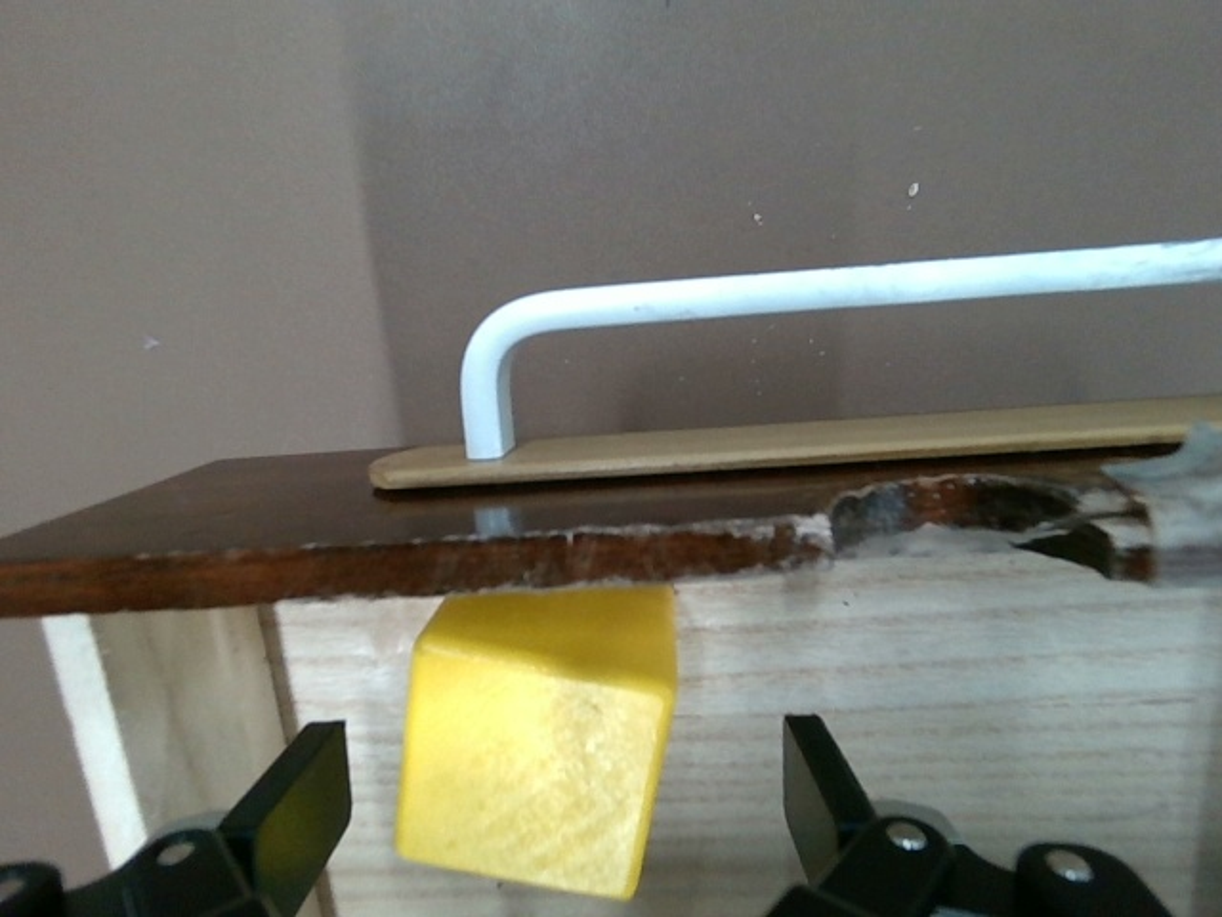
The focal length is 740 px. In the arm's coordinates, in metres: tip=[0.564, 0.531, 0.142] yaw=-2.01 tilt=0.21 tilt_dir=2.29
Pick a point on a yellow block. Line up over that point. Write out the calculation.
Yellow block: pixel (543, 740)
Where the gripper would land: (567, 730)
Gap right in the image ≈ 0.000 m
Gap up in the image ≈ 0.018 m
Image right, in the arm's axes = (cos(yaw), sin(yaw)) = (cos(-2.01), sin(-2.01)) = (-0.425, -0.905)
Image up, in the arm's axes = (-sin(yaw), cos(yaw)) = (0.905, -0.425)
Move = gap right × image right + gap up × image up = 0.000 × (-0.425, -0.905) + 0.018 × (0.905, -0.425) = (0.016, -0.008) m
New position = tip + move = (0.564, 0.531) + (0.016, -0.008) = (0.580, 0.523) m
Length of the move = √(0.016² + (-0.008)²) = 0.018 m
Already lined up (within 0.02 m)? 0.018 < 0.02, so yes
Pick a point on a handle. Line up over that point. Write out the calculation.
Handle: pixel (764, 297)
Where the gripper would land: (567, 730)
Gap right in the image ≈ 0.039 m
Gap up in the image ≈ 0.094 m
Image right, in the arm's axes = (cos(yaw), sin(yaw)) = (cos(-2.01), sin(-2.01)) = (-0.425, -0.905)
Image up, in the arm's axes = (-sin(yaw), cos(yaw)) = (0.905, -0.425)
Move = gap right × image right + gap up × image up = 0.039 × (-0.425, -0.905) + 0.094 × (0.905, -0.425) = (0.068, -0.075) m
New position = tip + move = (0.564, 0.531) + (0.068, -0.075) = (0.632, 0.456) m
Length of the move = √(0.068² + (-0.075)²) = 0.101 m
Already lined up (within 0.02 m)? 0.101 ≥ 0.02, so no
